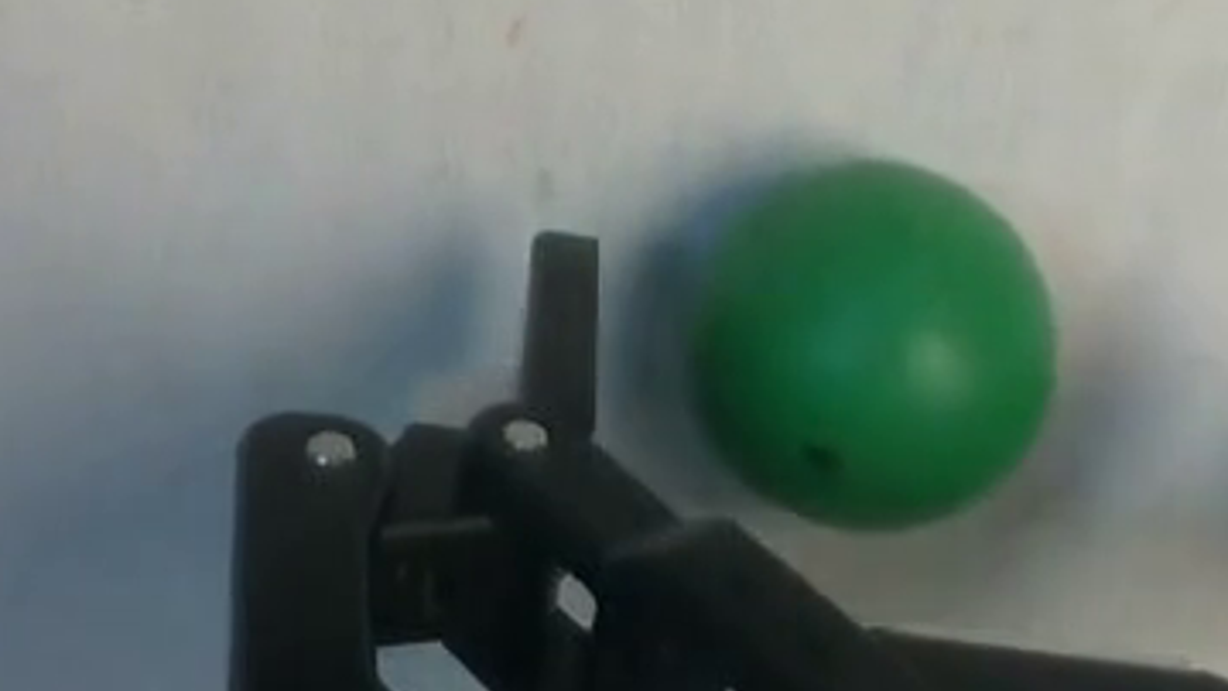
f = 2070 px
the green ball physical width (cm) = 4
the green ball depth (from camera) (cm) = 23
